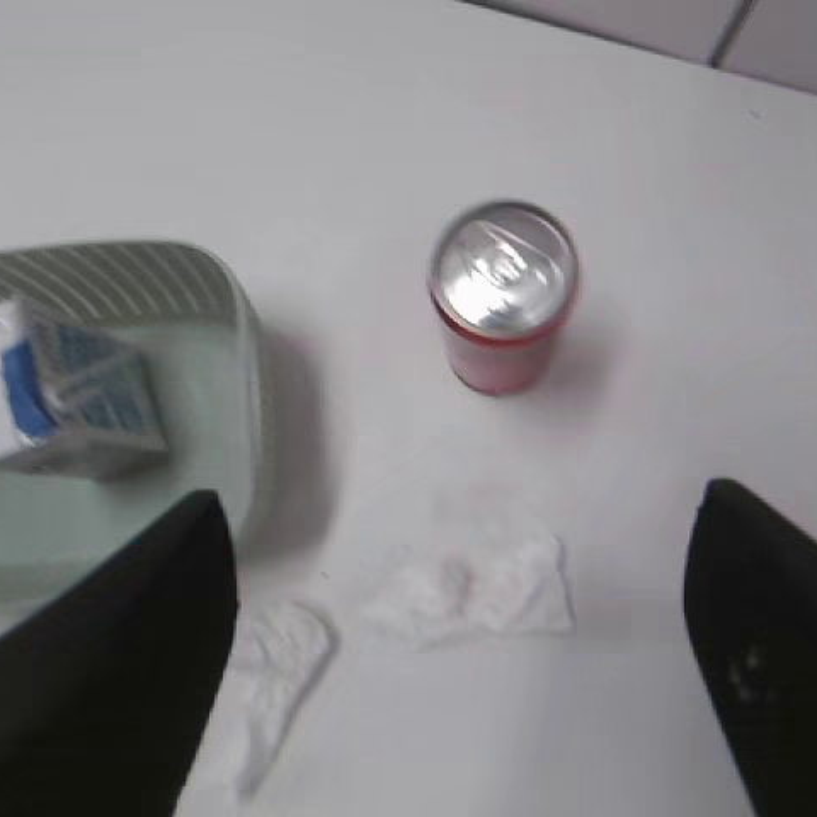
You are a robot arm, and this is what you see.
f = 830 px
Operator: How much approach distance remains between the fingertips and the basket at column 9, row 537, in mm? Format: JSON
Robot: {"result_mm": 266}
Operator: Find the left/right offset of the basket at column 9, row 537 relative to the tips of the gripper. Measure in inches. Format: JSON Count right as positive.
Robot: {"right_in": -9.0}
